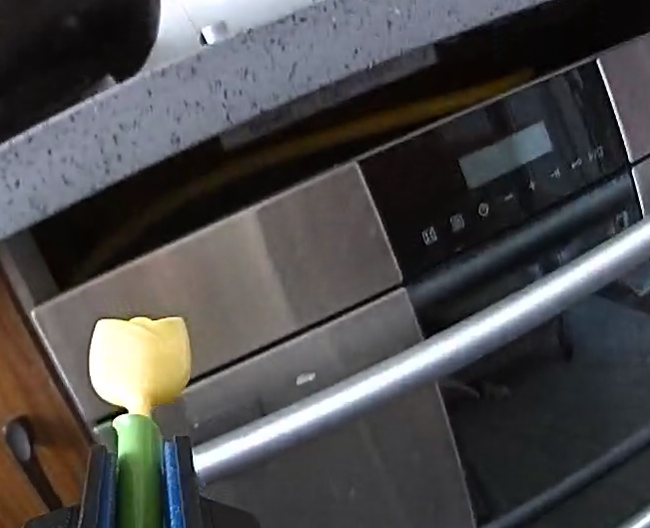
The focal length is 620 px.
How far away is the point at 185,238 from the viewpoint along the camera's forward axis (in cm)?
32.2

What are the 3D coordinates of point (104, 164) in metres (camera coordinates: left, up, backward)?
(0.104, 0.049, -0.279)

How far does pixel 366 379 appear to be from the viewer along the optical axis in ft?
1.038

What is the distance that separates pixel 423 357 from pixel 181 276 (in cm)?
13.7

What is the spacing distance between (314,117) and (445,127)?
0.371ft

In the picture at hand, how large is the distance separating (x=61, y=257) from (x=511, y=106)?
0.287m

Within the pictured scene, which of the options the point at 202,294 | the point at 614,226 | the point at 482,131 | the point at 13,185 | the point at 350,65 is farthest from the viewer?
the point at 614,226

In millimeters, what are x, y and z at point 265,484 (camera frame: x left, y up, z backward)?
(32, -131, -351)

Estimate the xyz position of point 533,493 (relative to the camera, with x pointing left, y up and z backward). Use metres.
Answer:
(-0.161, -0.158, -0.410)

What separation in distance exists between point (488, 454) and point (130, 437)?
0.327 metres

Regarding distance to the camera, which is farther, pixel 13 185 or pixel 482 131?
pixel 482 131

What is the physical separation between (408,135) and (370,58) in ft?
0.191

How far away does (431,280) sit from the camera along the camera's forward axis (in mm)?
361

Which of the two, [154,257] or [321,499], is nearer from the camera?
[154,257]

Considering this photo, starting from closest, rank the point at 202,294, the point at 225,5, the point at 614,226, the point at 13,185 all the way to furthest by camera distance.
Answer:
the point at 13,185 → the point at 202,294 → the point at 614,226 → the point at 225,5

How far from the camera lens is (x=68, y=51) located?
19.56 inches

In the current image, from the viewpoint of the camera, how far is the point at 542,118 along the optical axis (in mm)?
368

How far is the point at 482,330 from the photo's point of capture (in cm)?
32.5

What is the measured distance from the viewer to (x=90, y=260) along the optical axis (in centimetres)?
33.3

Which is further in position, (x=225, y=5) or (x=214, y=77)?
(x=225, y=5)

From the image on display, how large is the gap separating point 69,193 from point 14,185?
0.092ft

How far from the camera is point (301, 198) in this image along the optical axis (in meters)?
0.334

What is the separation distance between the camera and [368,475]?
0.369 metres
